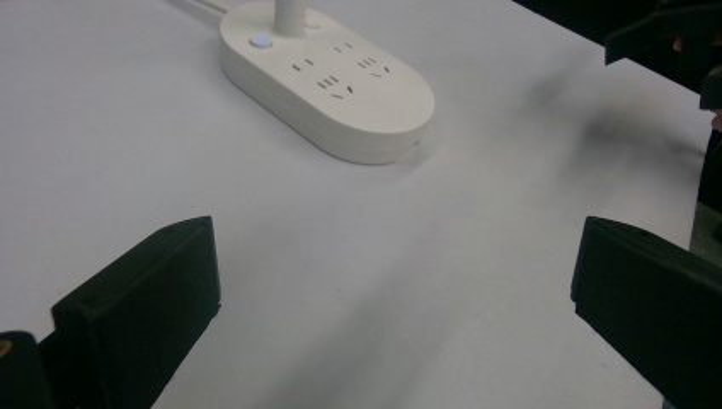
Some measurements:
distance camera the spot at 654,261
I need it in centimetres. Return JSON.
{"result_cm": 7}

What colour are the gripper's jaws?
The gripper's jaws are black.

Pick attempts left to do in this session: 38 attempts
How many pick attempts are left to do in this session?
There are 38 attempts left to do.

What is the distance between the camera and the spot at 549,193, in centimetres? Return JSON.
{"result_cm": 28}

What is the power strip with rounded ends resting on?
On a flat tabletop

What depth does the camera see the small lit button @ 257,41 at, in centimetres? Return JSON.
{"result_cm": 26}

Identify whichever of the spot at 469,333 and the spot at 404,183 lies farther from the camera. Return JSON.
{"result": "spot at 404,183"}

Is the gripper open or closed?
It is open

